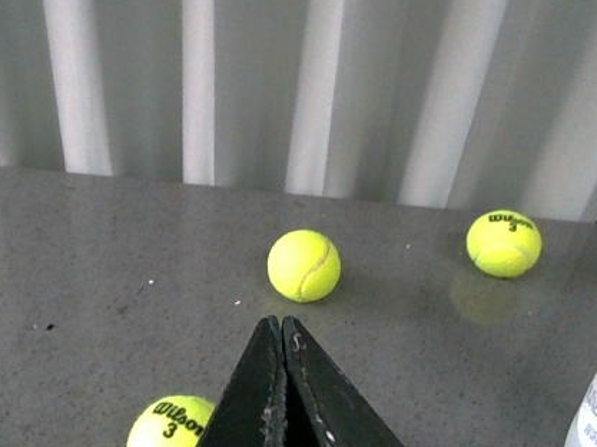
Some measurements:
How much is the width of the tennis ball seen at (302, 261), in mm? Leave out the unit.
65
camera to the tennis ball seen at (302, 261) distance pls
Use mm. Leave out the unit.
511
